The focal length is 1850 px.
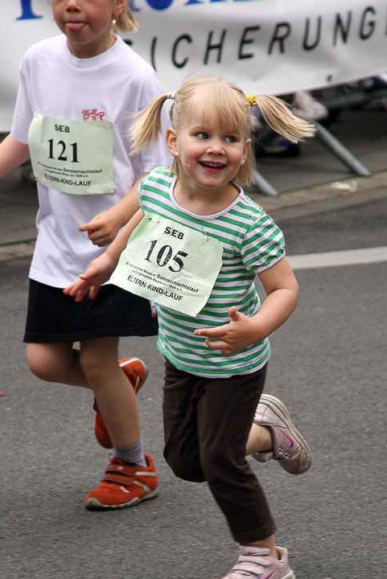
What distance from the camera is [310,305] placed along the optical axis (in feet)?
32.5

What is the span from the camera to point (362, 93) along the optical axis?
18.1 m

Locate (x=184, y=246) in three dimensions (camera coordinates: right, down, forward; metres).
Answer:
(-0.02, -0.11, 4.57)

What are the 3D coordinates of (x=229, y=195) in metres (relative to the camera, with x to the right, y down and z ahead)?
(0.09, -0.23, 4.59)

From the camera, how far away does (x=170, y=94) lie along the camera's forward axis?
4.81 m

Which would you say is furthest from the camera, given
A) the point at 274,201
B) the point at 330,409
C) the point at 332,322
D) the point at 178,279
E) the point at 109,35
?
the point at 274,201

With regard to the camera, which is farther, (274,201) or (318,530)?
(274,201)

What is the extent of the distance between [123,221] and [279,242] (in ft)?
2.80

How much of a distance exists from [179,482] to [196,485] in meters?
0.07

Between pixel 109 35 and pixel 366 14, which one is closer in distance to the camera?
pixel 109 35

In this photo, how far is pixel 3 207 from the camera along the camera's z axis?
14.6 metres

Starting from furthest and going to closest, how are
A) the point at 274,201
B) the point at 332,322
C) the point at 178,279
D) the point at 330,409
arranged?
the point at 274,201, the point at 332,322, the point at 330,409, the point at 178,279

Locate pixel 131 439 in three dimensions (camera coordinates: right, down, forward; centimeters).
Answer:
(-20, 48, 589)

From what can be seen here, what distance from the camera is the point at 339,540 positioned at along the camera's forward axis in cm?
527

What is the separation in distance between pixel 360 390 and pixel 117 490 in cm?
204

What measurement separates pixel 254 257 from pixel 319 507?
147 cm

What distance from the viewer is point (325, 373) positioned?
26.2ft

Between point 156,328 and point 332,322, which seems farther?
point 332,322

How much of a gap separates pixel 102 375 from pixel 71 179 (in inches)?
24.1

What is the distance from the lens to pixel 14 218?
13.9m

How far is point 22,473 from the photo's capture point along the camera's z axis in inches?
247

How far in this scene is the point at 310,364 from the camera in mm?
8241

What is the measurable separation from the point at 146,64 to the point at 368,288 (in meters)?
4.99
